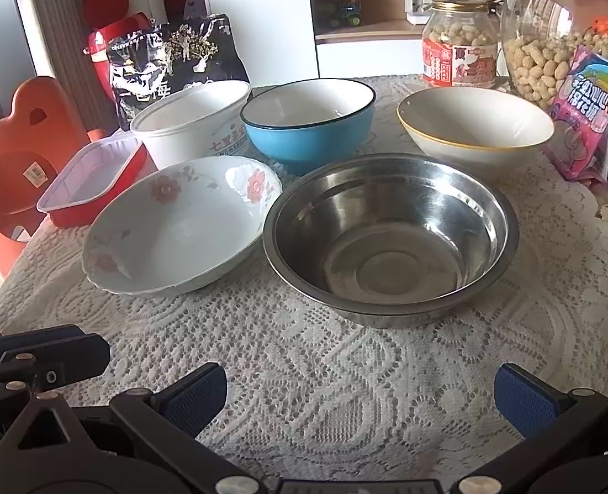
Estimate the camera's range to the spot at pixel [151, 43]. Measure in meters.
0.55 meters

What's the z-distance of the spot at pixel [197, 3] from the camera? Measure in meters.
1.69 meters

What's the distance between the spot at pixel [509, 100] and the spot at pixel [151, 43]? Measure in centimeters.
51 centimeters

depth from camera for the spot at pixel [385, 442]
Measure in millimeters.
209 millimeters

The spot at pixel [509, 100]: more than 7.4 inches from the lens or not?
Yes

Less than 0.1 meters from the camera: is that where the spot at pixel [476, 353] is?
No

